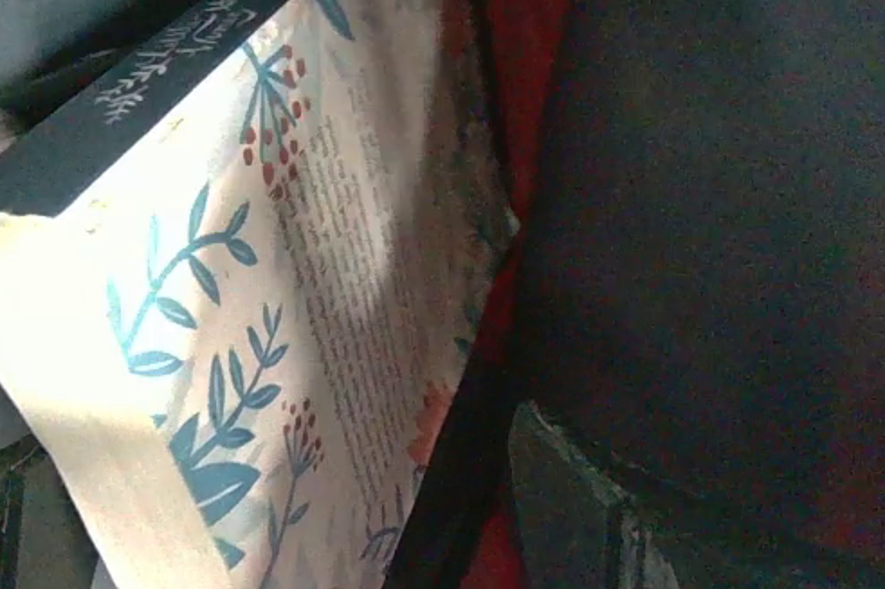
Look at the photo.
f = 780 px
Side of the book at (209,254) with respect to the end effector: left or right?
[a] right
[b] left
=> b
